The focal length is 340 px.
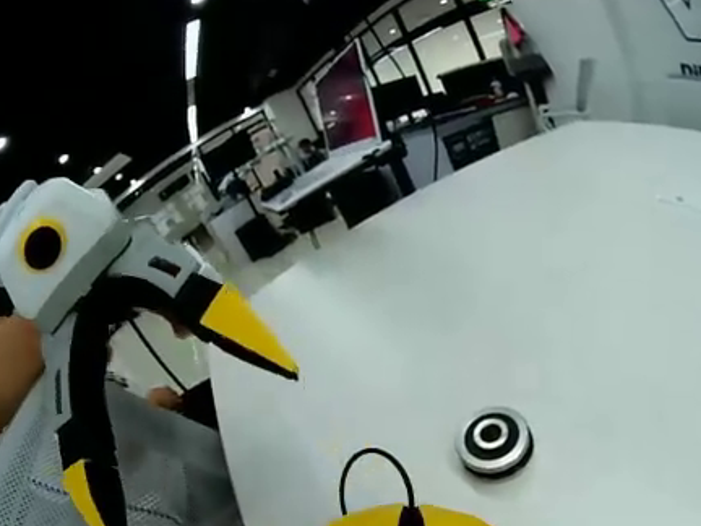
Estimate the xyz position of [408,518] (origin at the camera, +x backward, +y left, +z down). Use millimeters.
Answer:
(-79, -14, 74)

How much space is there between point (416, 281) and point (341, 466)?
0.221 m

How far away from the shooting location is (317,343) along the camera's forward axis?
1.163ft

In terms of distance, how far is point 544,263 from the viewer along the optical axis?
0.982 ft

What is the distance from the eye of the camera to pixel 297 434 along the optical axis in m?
0.249

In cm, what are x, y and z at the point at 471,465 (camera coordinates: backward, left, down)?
(-14.7, -6.1, 10.4)

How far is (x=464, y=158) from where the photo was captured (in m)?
2.019

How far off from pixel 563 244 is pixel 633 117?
1685 mm

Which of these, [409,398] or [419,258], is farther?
[419,258]

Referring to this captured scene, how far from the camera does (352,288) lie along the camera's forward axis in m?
0.428

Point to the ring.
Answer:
(374, 482)

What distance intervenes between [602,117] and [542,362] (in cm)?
193.7

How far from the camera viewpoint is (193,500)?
8.52 inches

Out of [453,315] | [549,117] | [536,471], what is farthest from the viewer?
[549,117]

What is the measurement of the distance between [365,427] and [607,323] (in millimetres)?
198

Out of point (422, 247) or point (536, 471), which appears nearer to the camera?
point (536, 471)

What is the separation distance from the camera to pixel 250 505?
0.663 ft

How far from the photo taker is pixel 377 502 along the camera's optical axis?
0.167 metres
